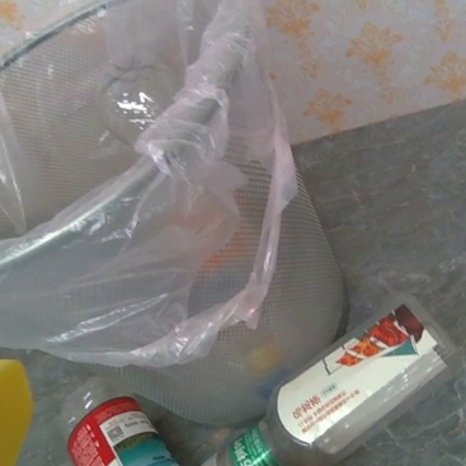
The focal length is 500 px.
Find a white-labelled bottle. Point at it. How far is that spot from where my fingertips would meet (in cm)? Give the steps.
Where the fingertips would meet: pixel (276, 384), depth ≈ 9.3 cm
White-labelled bottle: pixel (363, 382), depth ≈ 33.5 cm
Forward = object depth - fingertip depth = 33.5 - 9.3 = 24.2 cm
Right of the fingertips ≈ 6.0 cm
Down from the fingertips ≈ 9.0 cm
Straight-line distance = √(forward² + right² + down²) = √(24.2² + 6.0² + 9.0²) = 26.5 cm
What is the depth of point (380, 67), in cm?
54.6
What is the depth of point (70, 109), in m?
0.418
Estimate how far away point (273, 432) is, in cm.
34.8
